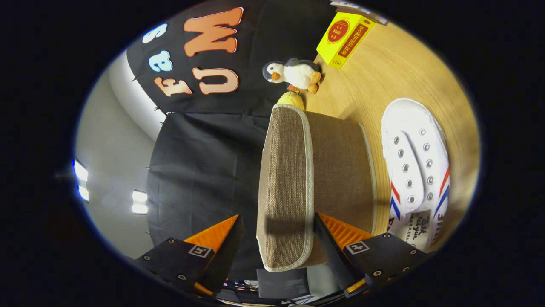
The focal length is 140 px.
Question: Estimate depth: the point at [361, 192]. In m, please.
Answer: 0.174 metres

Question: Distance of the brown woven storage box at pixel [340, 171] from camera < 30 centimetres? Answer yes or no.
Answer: yes

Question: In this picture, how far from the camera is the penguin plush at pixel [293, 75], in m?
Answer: 0.394 metres

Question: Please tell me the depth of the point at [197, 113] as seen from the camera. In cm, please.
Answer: 107.4 centimetres

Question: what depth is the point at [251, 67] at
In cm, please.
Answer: 60.9 centimetres

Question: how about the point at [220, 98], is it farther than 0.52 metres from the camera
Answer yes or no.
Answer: yes

